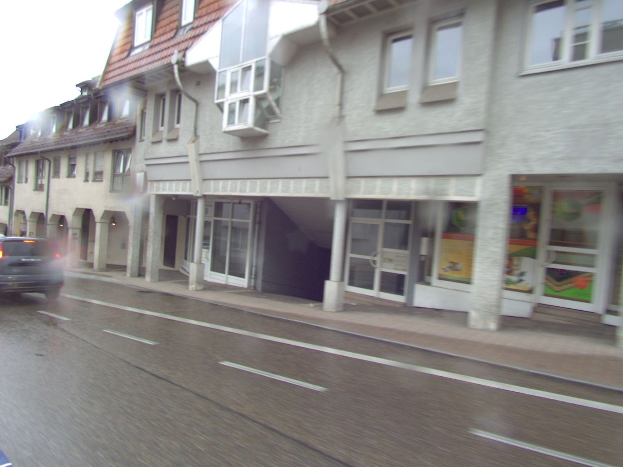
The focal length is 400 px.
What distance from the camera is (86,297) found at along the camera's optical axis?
10.7 meters

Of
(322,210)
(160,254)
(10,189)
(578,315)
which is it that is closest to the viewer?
(578,315)

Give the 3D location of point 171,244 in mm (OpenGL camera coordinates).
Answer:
(-7349, -549, -20533)

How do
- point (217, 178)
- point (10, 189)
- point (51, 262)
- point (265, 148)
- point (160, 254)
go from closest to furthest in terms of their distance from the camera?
point (51, 262) → point (265, 148) → point (217, 178) → point (160, 254) → point (10, 189)

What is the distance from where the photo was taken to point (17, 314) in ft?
26.2

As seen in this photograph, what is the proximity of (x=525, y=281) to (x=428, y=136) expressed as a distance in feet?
12.6

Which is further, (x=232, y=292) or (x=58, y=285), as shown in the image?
(x=232, y=292)

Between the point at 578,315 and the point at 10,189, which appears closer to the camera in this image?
the point at 578,315

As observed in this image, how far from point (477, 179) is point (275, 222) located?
7833mm

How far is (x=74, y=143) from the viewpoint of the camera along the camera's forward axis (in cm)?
2072

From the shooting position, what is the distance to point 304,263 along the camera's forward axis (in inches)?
617

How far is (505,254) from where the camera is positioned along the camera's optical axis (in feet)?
24.4

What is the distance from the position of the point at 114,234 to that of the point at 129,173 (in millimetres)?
8453

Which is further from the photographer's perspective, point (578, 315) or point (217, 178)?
point (217, 178)

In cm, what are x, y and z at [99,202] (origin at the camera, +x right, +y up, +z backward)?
(-1065, 151, -1941)

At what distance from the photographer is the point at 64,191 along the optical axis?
72.8 feet

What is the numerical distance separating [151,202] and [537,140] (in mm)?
13071

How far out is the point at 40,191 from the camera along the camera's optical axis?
24.9 meters

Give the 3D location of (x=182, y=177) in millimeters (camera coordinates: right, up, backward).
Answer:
(-4423, 1866, -13375)

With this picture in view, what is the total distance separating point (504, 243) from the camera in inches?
292

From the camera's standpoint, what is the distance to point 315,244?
1612 cm

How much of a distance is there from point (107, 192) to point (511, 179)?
1786 cm

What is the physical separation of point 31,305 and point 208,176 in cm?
590
